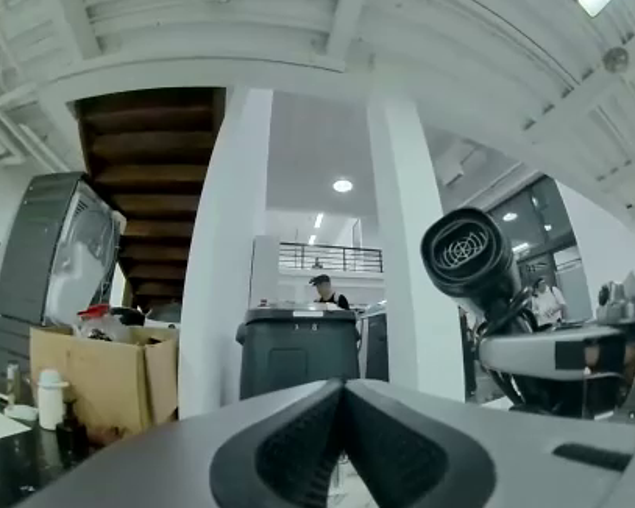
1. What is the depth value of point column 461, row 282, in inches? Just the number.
5.8
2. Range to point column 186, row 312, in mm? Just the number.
866
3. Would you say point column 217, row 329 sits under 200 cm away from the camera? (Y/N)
Y
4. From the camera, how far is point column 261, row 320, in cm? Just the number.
100.4
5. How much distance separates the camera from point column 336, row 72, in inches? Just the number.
49.1
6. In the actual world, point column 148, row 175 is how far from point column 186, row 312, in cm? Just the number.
155.7
